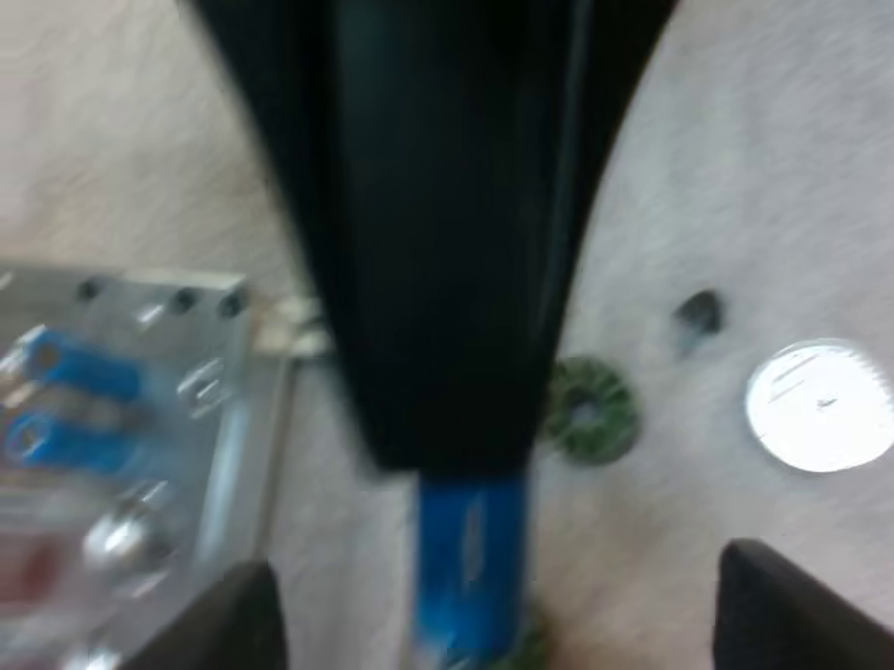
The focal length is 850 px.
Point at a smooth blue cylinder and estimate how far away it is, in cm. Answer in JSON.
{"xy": [57, 359], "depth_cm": 31.0}
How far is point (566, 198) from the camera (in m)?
0.089
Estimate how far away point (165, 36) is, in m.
0.463
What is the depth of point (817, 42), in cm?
38.0
